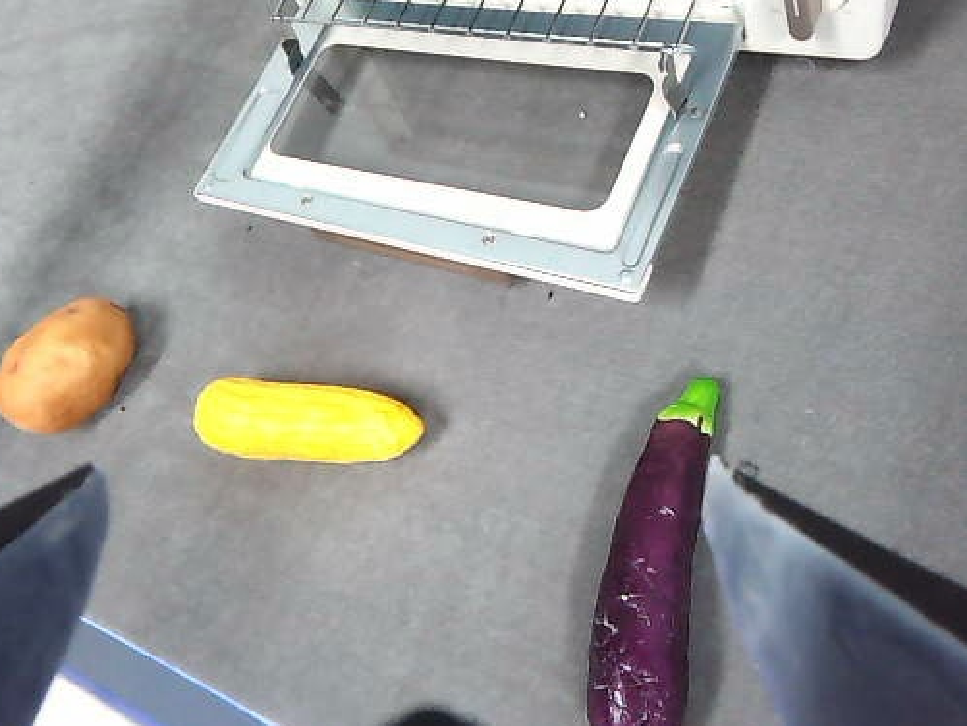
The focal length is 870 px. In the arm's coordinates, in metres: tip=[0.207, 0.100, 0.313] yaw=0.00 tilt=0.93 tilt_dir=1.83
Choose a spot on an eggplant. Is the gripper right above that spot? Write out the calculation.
Eggplant: at (637, 649)
Where the gripper would land: (636, 711)
Offset right in the image ≈ 0.003 m
Offset up in the image ≈ 0.022 m
Image right, in the arm's axes = (cos(yaw), sin(yaw)) = (cos(0.00), sin(0.00)) = (1.000, 0.000)
Image up, in the arm's axes = (-sin(yaw), cos(yaw)) = (0.000, 1.000)
Move = offset right × image right + offset up × image up = 0.003 × (1.000, 0.000) + 0.022 × (0.000, 1.000) = (0.003, 0.022) m
Target = tip + move = (0.207, 0.100) + (0.003, 0.022) = (0.210, 0.122) m
Length of the move = √(0.003² + 0.022²) = 0.022 m
Lined up (within 0.02 m)? 0.022 ≥ 0.02, so no
